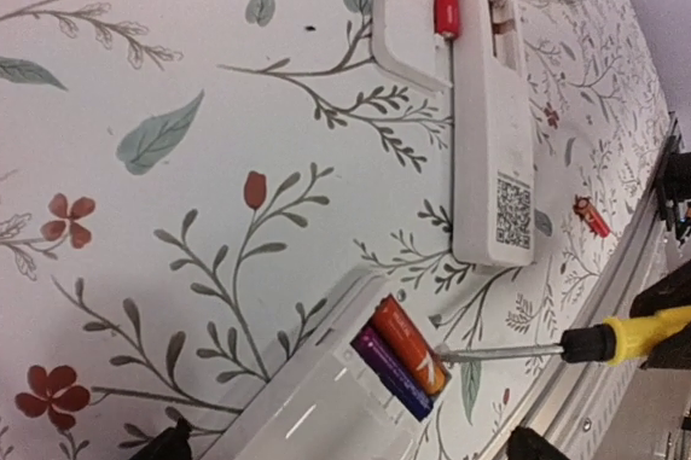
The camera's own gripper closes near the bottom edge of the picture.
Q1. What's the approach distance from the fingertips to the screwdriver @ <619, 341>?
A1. About 3.5 centimeters

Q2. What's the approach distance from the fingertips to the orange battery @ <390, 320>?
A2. About 4.2 centimeters

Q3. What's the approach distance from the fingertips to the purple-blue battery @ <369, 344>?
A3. About 3.5 centimeters

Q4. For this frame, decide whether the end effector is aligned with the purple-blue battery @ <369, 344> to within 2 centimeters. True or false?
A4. True

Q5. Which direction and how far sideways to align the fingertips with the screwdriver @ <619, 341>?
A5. 9.7 centimeters to the right

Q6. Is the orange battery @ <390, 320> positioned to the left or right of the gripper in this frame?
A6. Right

